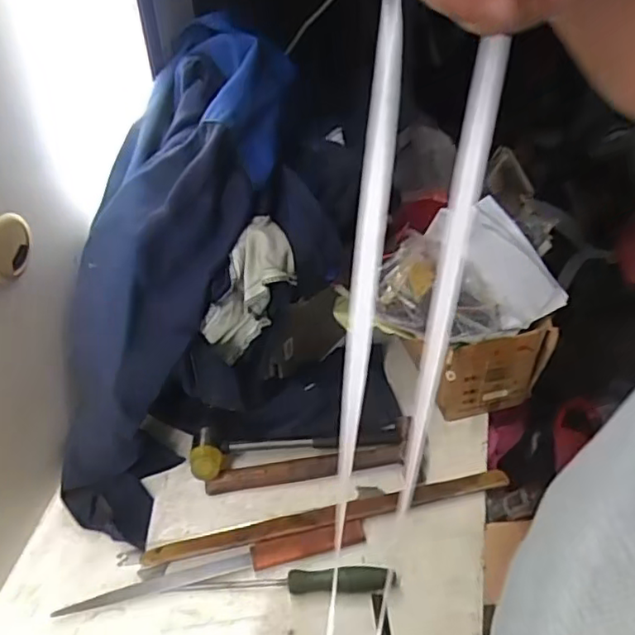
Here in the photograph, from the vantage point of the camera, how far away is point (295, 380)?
2.334 feet

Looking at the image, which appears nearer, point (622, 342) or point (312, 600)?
point (312, 600)

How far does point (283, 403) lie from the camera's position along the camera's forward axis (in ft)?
2.277

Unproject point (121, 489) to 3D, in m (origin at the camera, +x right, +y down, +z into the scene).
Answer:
(-0.217, 0.190, 0.664)

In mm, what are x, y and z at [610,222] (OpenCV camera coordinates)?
(1104, -357, 2258)

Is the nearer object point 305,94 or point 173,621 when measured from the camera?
point 173,621

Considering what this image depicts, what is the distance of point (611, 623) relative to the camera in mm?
318

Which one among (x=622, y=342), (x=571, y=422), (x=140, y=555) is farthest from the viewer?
(x=622, y=342)

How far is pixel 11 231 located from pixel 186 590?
0.380 m

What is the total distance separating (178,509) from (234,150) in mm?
388

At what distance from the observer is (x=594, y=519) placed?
33.5 cm

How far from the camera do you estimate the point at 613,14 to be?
1.048 feet

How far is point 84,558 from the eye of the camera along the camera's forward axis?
618 millimetres

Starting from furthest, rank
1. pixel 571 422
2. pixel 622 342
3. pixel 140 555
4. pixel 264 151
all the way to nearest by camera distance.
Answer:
1. pixel 622 342
2. pixel 571 422
3. pixel 140 555
4. pixel 264 151

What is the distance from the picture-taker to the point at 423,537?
63.0 centimetres

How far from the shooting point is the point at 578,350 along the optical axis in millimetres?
1686

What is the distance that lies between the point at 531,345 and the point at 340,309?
0.722 feet

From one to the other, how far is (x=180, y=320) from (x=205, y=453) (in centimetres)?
17.6

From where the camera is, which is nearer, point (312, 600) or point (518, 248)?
point (312, 600)

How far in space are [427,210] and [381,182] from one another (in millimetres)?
522

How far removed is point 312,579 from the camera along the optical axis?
23.16 inches

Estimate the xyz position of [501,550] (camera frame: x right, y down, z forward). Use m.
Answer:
(0.304, 0.384, 0.990)

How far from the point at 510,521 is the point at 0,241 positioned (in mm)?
860
